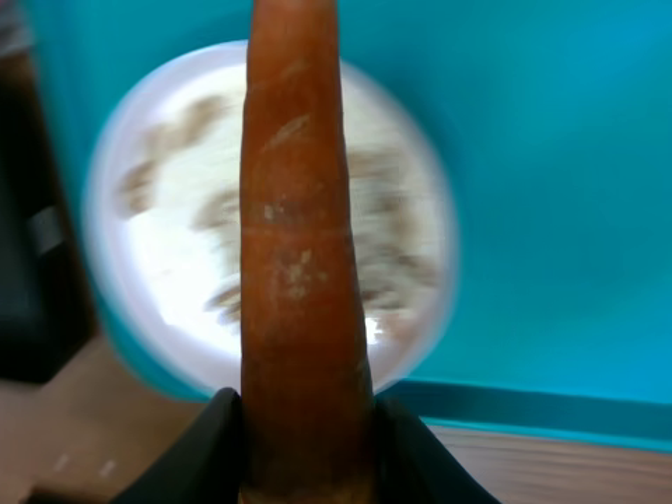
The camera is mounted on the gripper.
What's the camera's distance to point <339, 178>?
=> 93 millimeters
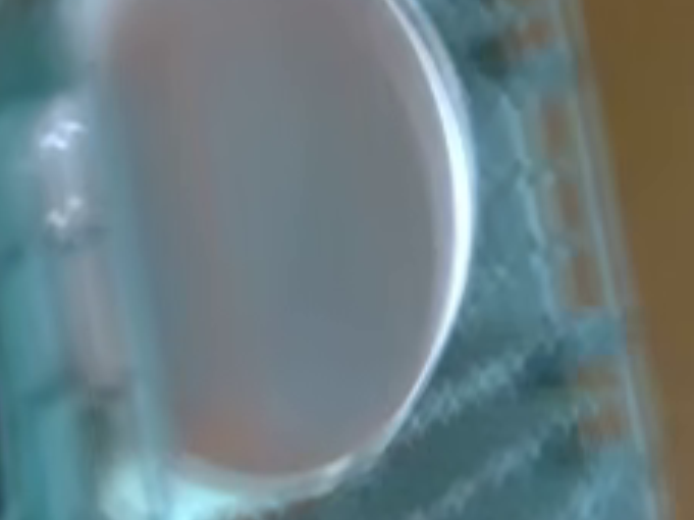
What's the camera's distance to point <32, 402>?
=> 334 millimeters
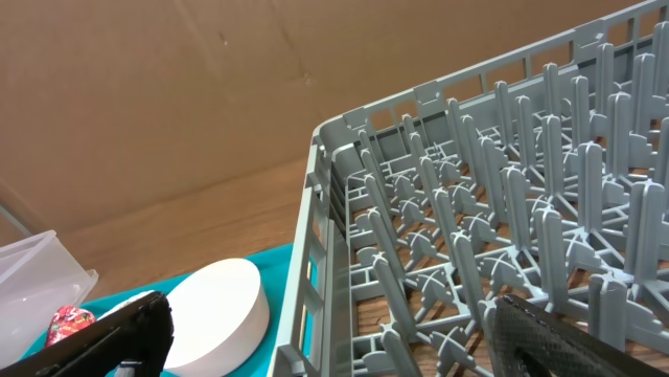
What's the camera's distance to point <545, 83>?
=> 386 millimeters
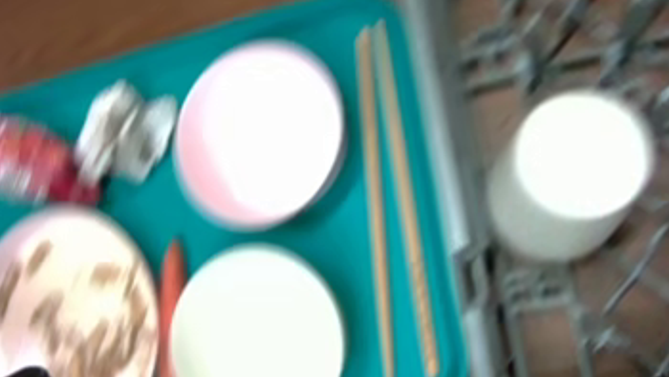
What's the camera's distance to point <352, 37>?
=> 441 millimeters
